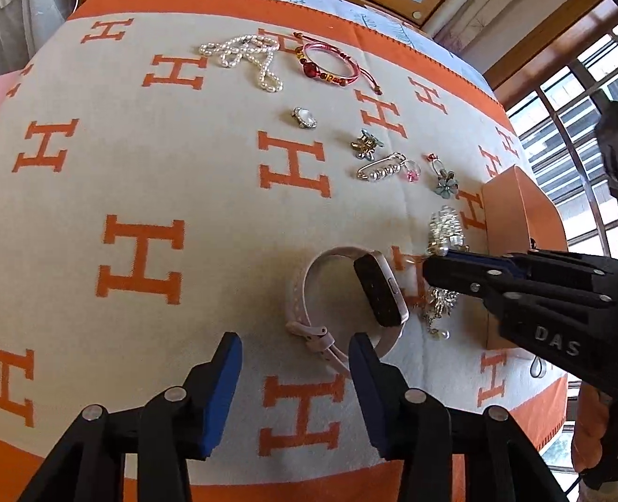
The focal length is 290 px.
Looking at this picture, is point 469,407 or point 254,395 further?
point 469,407

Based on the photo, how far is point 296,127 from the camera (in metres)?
0.190

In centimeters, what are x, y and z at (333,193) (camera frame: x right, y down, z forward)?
(1.6, -3.7, 18.3)

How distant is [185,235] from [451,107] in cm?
33.6

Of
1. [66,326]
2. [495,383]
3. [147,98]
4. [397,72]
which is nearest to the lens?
[66,326]

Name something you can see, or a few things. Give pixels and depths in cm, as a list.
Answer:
- silver hair comb (445, 231): 17.1 cm
- watch (379, 295): 15.7 cm

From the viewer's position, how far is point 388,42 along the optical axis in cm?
29.9

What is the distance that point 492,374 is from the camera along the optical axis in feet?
0.638

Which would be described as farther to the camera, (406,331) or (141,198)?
(406,331)

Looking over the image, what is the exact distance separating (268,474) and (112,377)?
0.311 ft

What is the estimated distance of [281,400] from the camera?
0.134 meters

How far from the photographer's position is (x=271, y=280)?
0.151 m

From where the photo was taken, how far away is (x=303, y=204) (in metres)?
0.172

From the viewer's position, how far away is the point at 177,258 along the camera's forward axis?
13.6cm

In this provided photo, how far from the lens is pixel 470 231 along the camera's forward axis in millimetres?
229

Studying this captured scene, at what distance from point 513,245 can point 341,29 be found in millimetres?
299

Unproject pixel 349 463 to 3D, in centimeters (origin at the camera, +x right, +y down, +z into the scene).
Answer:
(2.6, 12.3, 13.4)

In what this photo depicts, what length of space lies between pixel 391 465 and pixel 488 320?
0.464ft
